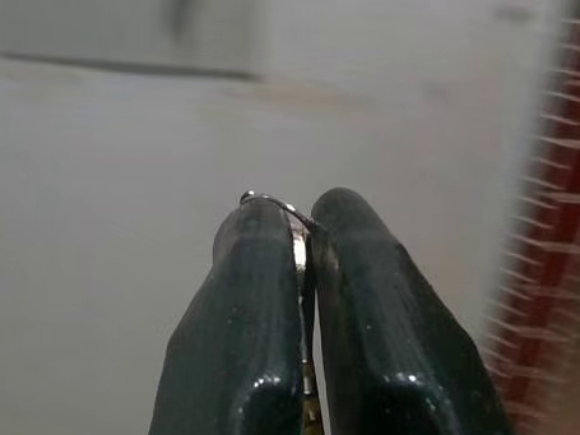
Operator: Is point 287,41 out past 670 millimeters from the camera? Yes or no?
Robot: No.
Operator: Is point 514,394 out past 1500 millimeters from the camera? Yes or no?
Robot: No.
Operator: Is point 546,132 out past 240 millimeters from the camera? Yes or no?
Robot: Yes.
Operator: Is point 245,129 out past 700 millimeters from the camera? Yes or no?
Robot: No.
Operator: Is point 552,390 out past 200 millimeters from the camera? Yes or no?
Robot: Yes.
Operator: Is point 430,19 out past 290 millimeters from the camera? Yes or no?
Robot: Yes.
